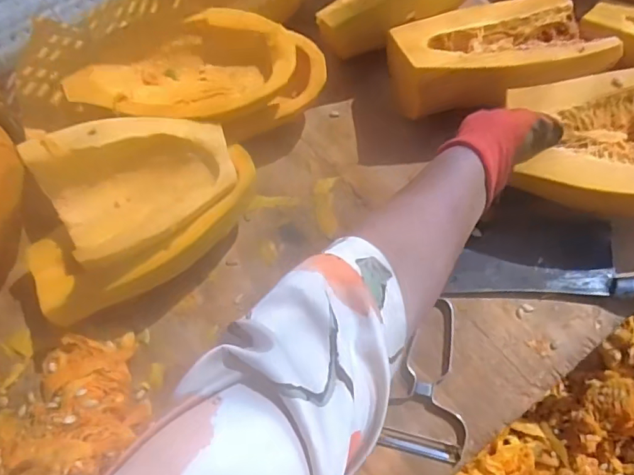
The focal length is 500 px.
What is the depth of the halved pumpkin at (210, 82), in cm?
49.4
